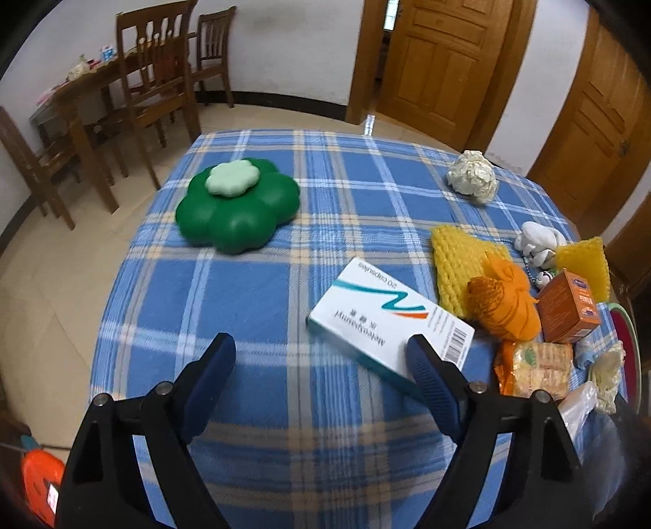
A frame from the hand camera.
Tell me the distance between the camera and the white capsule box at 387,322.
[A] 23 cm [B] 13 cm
B
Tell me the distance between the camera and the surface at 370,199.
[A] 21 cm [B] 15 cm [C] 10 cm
A
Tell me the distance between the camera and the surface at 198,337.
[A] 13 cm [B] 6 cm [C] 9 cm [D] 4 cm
A
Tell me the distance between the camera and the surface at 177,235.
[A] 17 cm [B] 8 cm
A
